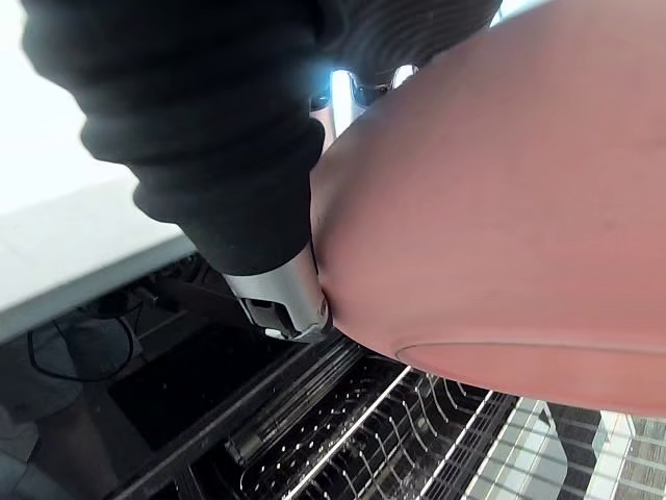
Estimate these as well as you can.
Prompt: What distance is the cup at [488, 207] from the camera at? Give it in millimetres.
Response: Maybe 50 millimetres.

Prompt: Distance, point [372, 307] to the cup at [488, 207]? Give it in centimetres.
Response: Somewhere around 4.0 centimetres.

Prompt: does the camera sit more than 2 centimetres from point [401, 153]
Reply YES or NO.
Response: YES

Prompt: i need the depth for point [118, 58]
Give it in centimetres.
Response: That's 3.6 centimetres.

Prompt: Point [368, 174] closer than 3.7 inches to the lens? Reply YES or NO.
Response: YES

